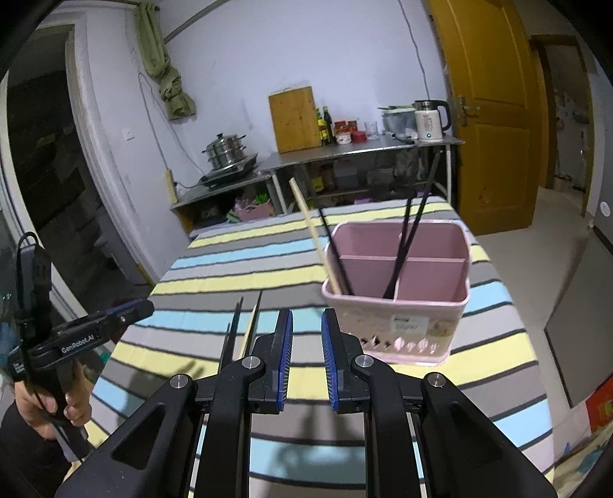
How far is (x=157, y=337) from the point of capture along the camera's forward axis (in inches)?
15.26

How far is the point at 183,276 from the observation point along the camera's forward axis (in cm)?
55.0

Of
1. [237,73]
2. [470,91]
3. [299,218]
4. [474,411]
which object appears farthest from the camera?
[237,73]

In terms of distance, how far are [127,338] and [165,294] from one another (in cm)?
15.0

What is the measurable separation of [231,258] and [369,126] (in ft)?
4.302

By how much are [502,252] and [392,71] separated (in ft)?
4.706

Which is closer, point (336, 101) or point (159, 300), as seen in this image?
point (159, 300)

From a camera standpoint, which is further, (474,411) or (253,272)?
(253,272)

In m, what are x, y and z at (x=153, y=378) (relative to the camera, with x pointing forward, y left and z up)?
(0.306, 0.260, -0.211)

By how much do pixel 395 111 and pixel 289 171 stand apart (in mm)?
789

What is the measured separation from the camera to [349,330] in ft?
0.841

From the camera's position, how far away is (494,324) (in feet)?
0.773

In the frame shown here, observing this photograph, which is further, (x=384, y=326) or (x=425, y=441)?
(x=384, y=326)

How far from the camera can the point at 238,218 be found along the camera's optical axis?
1.436 m

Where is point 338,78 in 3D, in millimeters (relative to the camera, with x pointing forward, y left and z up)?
(1238, -228, 1189)

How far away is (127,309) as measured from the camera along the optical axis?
180 millimetres

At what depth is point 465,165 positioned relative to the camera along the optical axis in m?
1.122

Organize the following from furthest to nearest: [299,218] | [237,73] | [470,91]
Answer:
[237,73]
[470,91]
[299,218]

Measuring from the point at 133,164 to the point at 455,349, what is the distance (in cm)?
160.4

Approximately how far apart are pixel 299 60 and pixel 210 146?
84.6 centimetres

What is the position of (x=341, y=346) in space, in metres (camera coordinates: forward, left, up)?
(0.088, -0.015, -0.036)

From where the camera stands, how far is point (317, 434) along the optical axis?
204 millimetres

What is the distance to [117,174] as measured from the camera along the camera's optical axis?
3.167 ft
